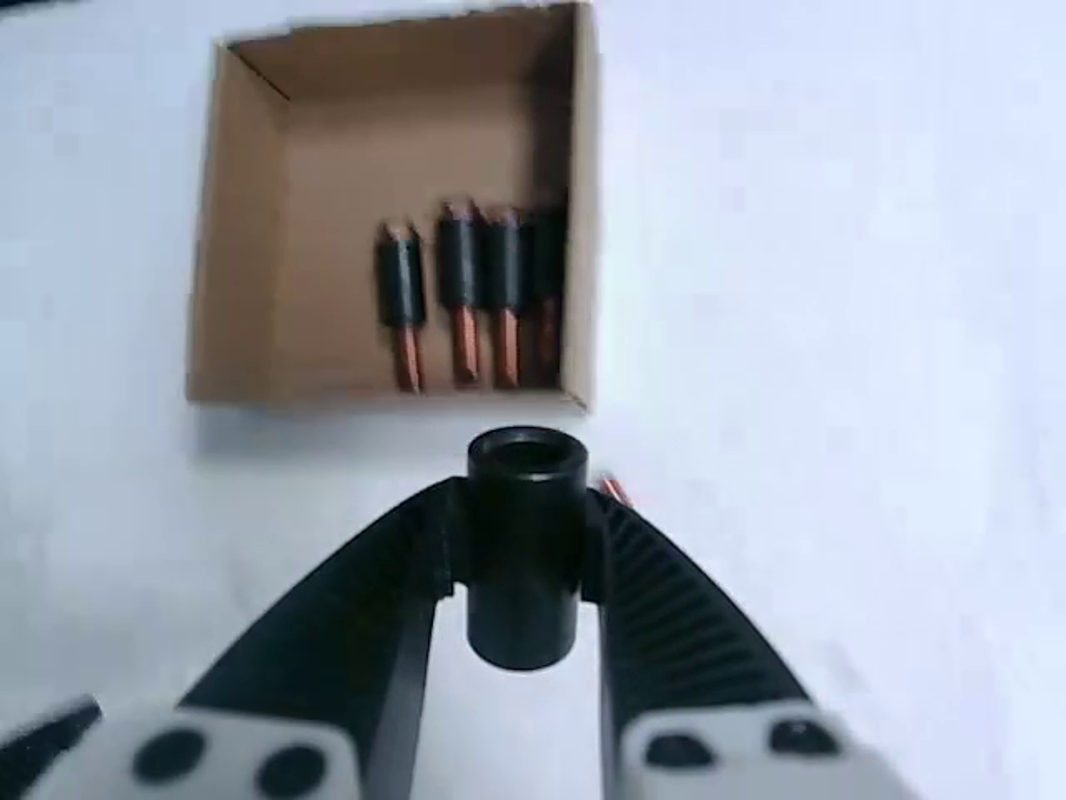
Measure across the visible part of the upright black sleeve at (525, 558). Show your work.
Physical size ≈ 4.4 cm
Edges: (525, 427), (525, 670)
Apparent size = 670 - 427 = 243 px
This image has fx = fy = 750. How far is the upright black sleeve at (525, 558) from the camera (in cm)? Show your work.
Depth = focal length × physical size / apparent size = 750 × 4.4 / 243 = 13.6 cm
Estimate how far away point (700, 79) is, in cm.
31.4
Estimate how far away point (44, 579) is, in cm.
34.8
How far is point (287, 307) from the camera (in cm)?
33.7
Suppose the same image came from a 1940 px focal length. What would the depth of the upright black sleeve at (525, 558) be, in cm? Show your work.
Depth = focal length × physical size / apparent size = 1940 × 4.4 / 243 = 35.1 cm
